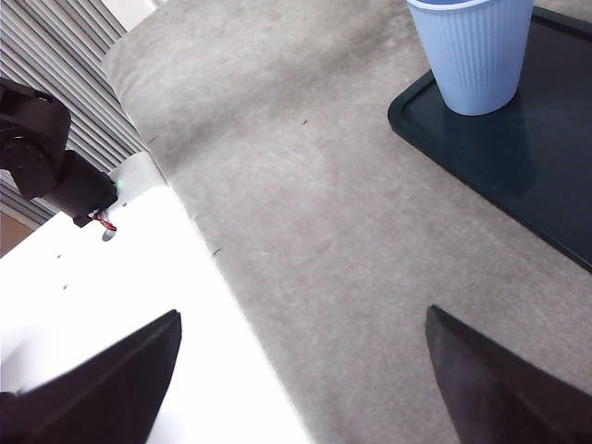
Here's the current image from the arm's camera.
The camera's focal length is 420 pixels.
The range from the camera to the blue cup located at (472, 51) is 0.28 metres.
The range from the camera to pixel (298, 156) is 0.40 metres.
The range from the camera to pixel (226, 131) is 0.47 metres.
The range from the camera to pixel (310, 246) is 0.34 metres.
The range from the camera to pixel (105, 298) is 0.41 metres.
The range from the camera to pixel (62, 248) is 0.48 metres.
